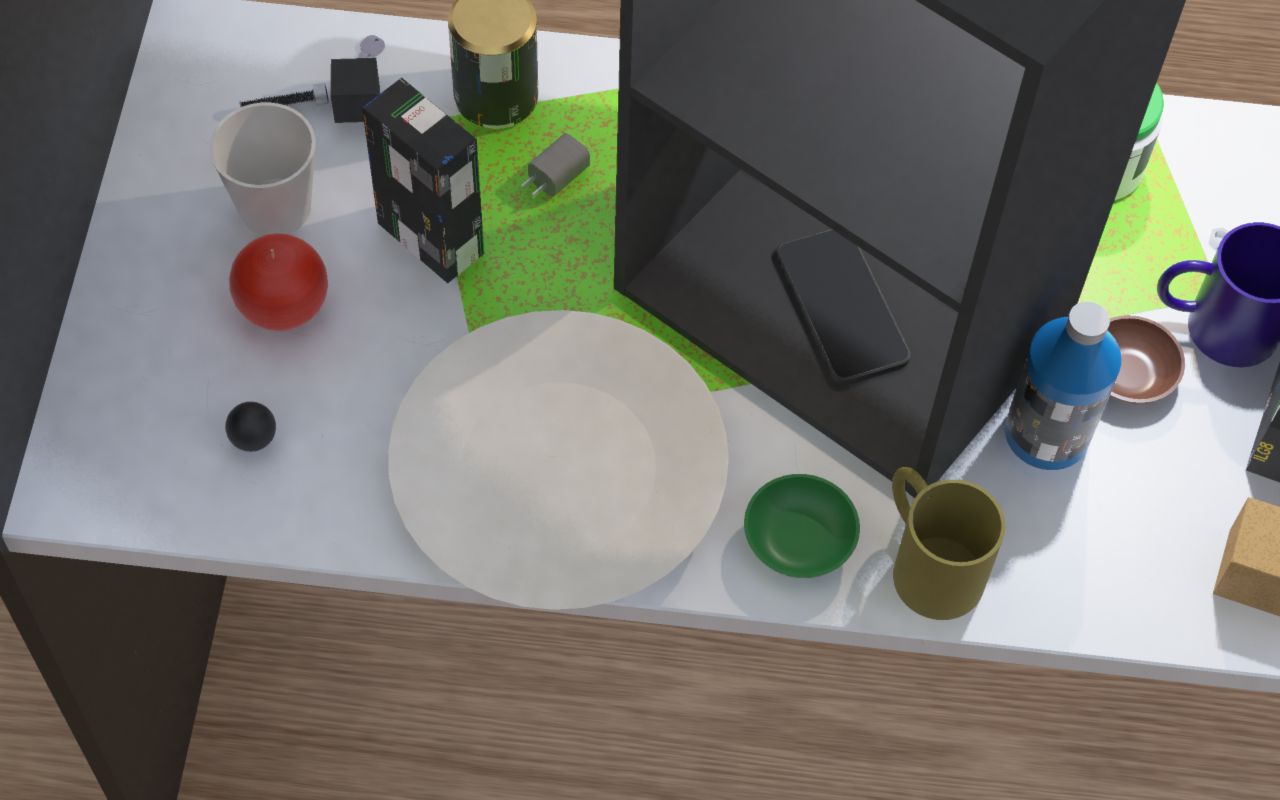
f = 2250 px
Prompt: Please determine how far apart the spot at x=550, y=25 and the plug located at x=557, y=165 are.
Response: roughly 1.15 metres

Prompt: Range to the spot at x=501, y=69?
Response: roughly 1.88 metres

Prompt: What distance is the mug located at x=1227, y=309 from the camera at?
Response: roughly 1.80 metres

Prompt: depth of the spot at x=458, y=539
Response: roughly 1.74 metres

Prompt: Please report the distance between the lens and the bolt located at x=294, y=98.
Response: roughly 1.95 metres

Prompt: Camera distance of the spot at x=566, y=627?
Response: roughly 2.58 metres

Prompt: Say whether the spot at x=891, y=406 sits closer to the lens than the spot at x=416, y=601 does. True or false?
Response: true

